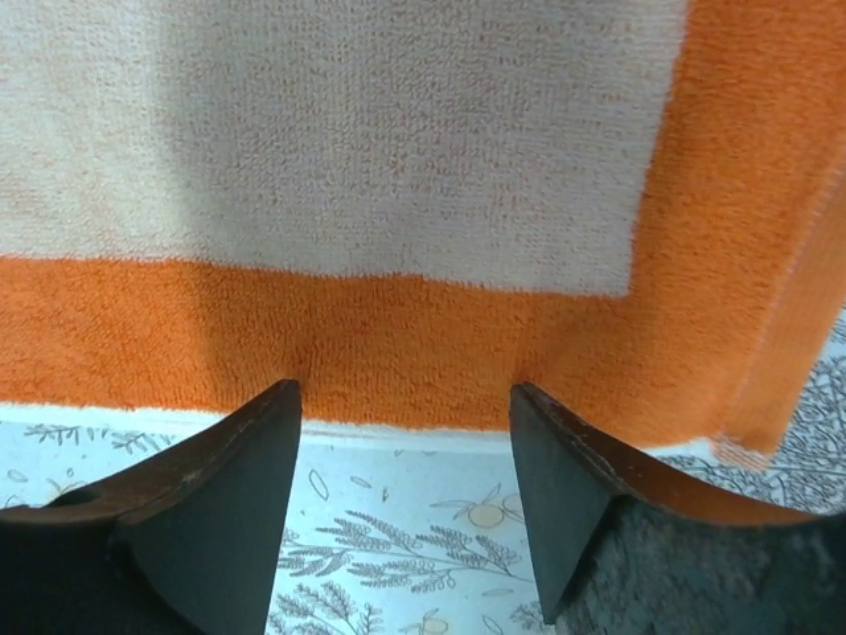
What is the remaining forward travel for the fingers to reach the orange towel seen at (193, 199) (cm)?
Approx. 2.7 cm.
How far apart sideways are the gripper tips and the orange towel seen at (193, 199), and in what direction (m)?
0.050 m to the left.
